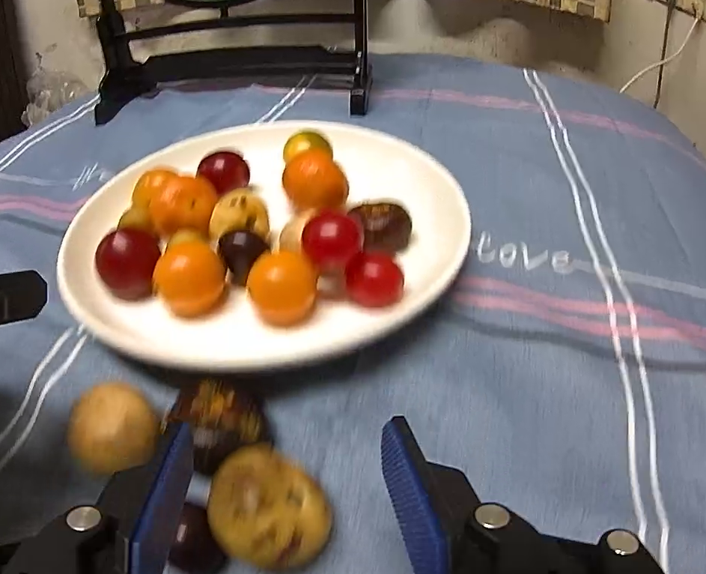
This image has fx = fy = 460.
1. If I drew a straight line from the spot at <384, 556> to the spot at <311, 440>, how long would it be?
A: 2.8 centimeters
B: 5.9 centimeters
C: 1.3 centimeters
B
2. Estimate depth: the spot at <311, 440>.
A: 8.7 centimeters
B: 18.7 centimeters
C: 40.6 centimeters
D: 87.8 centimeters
B
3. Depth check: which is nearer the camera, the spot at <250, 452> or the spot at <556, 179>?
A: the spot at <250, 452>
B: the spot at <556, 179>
A
